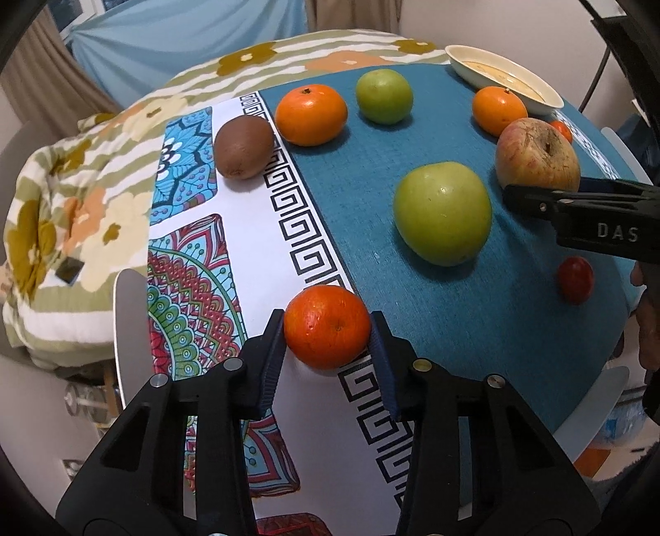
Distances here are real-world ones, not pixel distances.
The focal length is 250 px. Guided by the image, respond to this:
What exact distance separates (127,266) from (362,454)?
0.48 metres

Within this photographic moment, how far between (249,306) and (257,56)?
1.07 metres

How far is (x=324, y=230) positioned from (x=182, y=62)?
1523 mm

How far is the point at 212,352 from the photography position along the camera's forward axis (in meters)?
0.12

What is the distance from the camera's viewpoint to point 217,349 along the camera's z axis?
4.87 inches

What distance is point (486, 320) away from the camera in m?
0.12

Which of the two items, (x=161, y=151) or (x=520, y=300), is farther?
(x=161, y=151)

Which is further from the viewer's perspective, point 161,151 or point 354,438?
point 161,151

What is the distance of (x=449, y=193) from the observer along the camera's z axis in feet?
0.35

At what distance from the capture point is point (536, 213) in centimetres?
11.2

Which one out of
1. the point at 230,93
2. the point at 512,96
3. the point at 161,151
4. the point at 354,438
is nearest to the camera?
the point at 354,438

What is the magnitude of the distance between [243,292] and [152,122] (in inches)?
33.97

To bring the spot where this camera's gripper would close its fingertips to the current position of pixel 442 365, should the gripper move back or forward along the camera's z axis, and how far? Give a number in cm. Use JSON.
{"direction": "back", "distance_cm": 2.0}

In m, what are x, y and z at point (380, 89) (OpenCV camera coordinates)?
(0.042, -0.132, 0.174)

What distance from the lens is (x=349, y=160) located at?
0.604 feet

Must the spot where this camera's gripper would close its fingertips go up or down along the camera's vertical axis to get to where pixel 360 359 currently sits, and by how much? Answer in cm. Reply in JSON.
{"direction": "down", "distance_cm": 1.9}

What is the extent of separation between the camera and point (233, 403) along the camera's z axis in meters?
0.06

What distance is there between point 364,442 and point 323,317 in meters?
0.07

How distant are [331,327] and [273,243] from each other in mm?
77

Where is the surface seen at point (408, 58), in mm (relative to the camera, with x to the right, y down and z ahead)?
(293, -711, 698)

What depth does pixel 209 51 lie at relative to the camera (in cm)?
95.8

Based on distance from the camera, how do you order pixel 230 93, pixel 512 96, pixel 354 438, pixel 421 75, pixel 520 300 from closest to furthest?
pixel 354 438, pixel 520 300, pixel 512 96, pixel 421 75, pixel 230 93

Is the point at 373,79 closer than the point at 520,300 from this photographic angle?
No

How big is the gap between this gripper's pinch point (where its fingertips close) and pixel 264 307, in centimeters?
3.5

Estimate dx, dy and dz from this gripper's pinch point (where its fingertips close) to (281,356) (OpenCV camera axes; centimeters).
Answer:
(-1.9, 0.7, -3.6)

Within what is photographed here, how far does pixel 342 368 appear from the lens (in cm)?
11.6

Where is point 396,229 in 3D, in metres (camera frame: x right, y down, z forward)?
(0.041, -0.014, 0.152)
